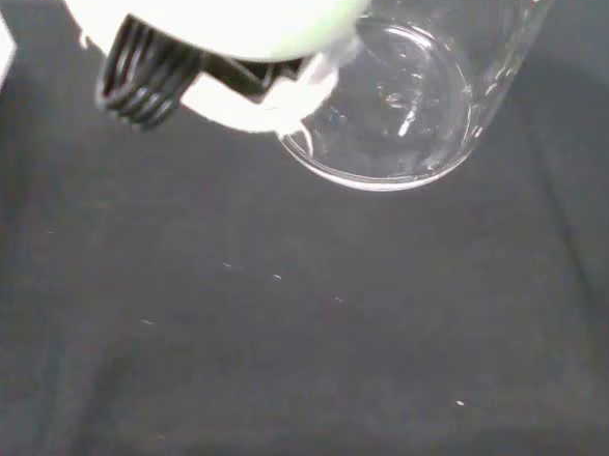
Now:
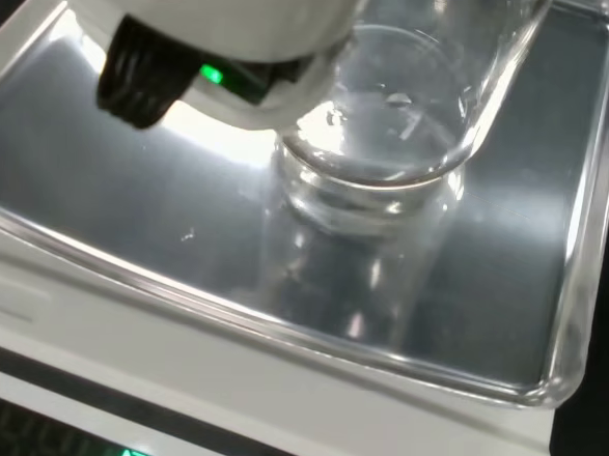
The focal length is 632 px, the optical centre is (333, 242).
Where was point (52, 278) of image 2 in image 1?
out of view
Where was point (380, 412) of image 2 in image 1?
out of view
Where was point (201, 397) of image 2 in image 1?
out of view
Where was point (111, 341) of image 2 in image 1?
out of view
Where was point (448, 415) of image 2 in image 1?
out of view
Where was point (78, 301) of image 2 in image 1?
out of view
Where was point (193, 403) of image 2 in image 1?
out of view
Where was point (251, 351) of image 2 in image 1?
out of view
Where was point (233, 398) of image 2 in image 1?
out of view
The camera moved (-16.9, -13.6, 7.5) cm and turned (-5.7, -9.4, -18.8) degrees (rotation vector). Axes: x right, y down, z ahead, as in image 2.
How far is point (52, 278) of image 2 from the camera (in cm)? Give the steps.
In image 1: out of view, so can't triangulate
Estimated depth ≈ 17.8 cm
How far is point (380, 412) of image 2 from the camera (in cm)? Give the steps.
In image 1: out of view, so can't triangulate
Estimated depth ≈ 16.8 cm
